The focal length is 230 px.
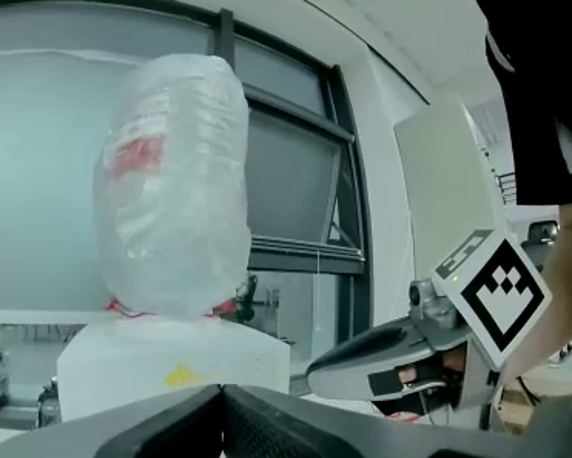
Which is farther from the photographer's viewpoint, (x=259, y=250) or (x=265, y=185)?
(x=265, y=185)

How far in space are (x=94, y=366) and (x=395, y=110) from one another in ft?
6.735

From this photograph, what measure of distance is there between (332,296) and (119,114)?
1.542m

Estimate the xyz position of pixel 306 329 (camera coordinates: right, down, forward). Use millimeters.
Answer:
(139, 589, 1331)

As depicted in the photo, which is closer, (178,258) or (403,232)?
(178,258)

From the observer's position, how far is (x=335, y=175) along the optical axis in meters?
1.685

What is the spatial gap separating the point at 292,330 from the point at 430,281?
3.913 ft

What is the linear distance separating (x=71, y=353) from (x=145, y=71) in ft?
1.511

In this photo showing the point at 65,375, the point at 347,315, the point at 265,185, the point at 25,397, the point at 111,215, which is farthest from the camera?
the point at 347,315

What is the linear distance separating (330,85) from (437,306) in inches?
86.60

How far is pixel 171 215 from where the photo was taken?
0.871 feet

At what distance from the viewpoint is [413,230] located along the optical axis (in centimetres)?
132.2

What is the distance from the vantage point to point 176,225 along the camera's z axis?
10.39 inches

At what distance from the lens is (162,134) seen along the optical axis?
30.1cm

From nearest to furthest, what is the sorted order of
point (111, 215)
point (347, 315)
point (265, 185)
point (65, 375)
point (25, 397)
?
point (65, 375) → point (111, 215) → point (25, 397) → point (265, 185) → point (347, 315)

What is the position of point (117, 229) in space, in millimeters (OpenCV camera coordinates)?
(-215, -8, 253)

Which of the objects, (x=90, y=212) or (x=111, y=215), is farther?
(x=90, y=212)

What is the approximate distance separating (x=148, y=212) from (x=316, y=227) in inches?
50.25

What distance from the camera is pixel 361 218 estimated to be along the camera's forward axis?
1560 millimetres

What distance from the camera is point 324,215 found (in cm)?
154.1

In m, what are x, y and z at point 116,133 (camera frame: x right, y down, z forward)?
(-0.263, -0.171, 0.311)

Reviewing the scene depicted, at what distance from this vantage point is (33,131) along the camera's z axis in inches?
23.51

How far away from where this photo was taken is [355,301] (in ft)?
4.927
